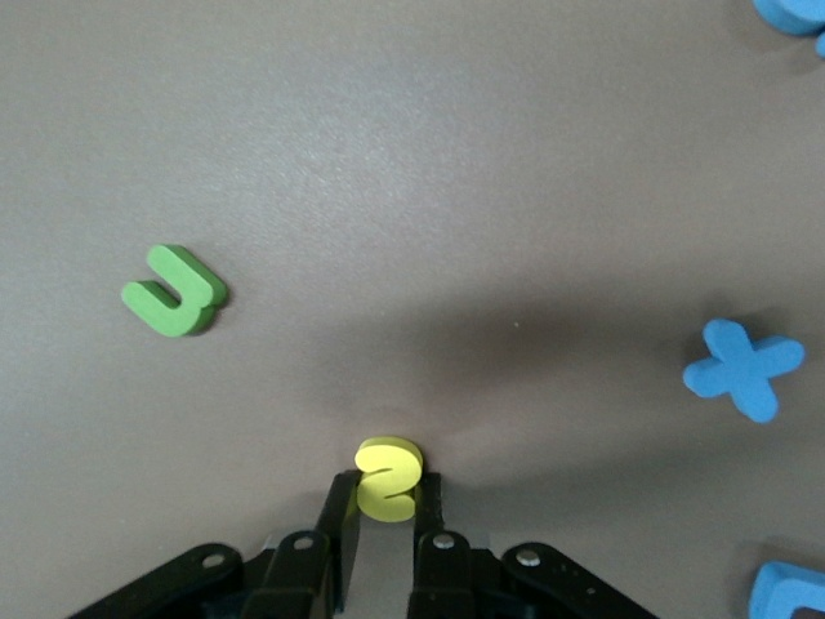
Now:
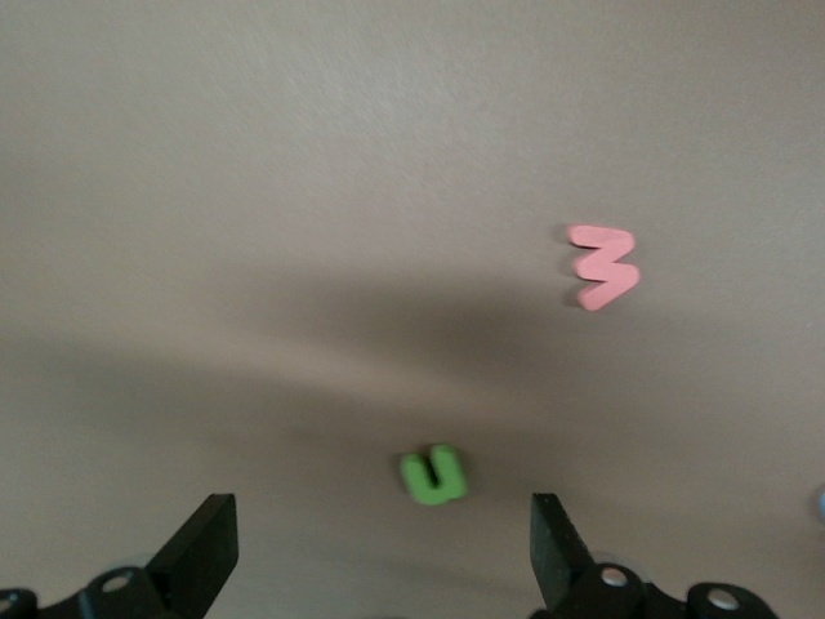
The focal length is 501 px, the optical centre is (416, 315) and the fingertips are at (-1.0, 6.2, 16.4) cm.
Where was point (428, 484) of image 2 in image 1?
[165, 302]
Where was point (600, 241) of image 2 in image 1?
out of view
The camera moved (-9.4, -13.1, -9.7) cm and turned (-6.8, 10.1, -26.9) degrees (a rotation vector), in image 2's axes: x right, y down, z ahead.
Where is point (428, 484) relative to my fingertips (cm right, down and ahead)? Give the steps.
Same point in image 1: (165, 302)
Lens distortion: small
Without the rotation = (165, 302) rotated by (6.8, -10.1, 26.9) degrees = (91, 89)
Shift in y = 89 - 484 = -395 px
Pixels from centre = 89 - 315 = -226 px
Depth = (focal length * move down - pixels from centre * move ahead) / shift = (501 * (-13.1) - (-226) * (-9.7)) / (-395) = (-6563.1 - 2192.2) / (-395) = -8755.3 / (-395) = 22.2 cm
Right of the camera = (x - centre x) * depth / focal length = (428 - 416) * 22.2 / 501 = 0.5 cm
Down from the camera = (y - centre y) * depth / focal length = (484 - 315) * 22.2 / 501 = 7.5 cm
Offset = (right, down, depth) - fingertips = (0.5, 7.5, 22.2) - (-1.0, 6.2, 16.4) = (1.5, 1.3, 5.8) cm
Between the fingers? no
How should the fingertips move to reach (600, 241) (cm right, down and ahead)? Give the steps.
Same point in image 1: out of view, so can't triangulate
Depth by eye ~ 20.0 cm
Right of the camera = (x - centre x) * depth / focal length = (600 - 416) * 20.0 / 501 = 7.3 cm
Down from the camera = (y - centre y) * depth / focal length = (241 - 315) * 20.0 / 501 = -3.0 cm
Offset = (right, down, depth) - fingertips = (7.3, -3.0, 20.0) - (-1.0, 6.2, 16.4) = (8.3, -9.2, 3.6) cm
Between the fingers? no
